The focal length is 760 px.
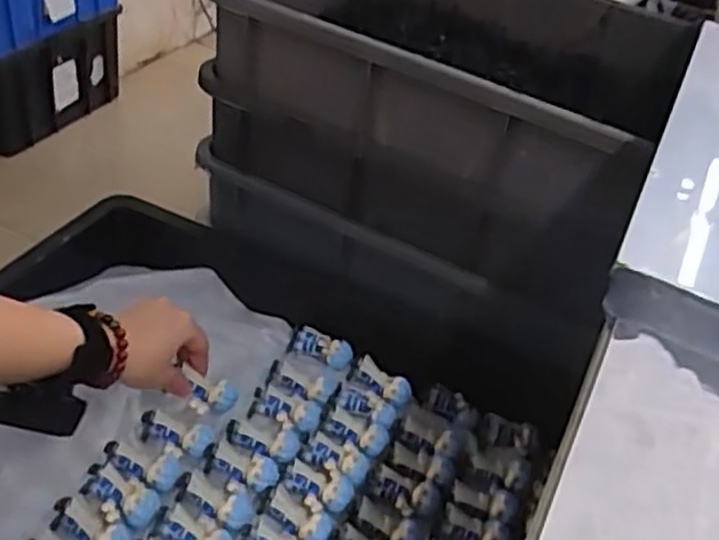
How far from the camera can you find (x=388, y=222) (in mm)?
726

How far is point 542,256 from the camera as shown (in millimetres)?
662

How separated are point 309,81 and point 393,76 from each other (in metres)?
0.089

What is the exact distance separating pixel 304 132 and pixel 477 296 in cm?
22.2

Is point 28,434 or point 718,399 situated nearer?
point 718,399

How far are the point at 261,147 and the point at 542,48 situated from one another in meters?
0.362

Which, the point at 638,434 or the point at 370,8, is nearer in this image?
the point at 638,434

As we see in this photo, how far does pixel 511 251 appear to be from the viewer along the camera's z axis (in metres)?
0.676

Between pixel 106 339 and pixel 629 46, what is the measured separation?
633 mm

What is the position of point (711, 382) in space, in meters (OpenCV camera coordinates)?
(0.142, 0.045, 0.305)

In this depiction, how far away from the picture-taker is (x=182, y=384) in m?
0.637

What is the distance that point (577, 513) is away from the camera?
0.815 feet

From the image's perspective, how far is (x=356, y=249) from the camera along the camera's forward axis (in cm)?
74.1

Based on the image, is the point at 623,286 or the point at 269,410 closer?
the point at 623,286

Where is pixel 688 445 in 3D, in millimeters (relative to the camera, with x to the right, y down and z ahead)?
(122, 65, 280)

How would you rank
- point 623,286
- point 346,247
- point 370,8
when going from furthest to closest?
point 370,8, point 346,247, point 623,286

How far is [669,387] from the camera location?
0.300 metres

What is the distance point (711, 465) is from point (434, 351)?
1.482 ft

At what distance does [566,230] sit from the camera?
2.052ft

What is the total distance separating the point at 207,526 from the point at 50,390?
15.7 cm

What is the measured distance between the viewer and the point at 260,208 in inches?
30.14

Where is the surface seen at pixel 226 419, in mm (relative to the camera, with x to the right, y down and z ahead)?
(-116, 131, 664)

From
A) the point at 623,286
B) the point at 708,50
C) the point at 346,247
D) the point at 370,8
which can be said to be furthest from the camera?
the point at 370,8
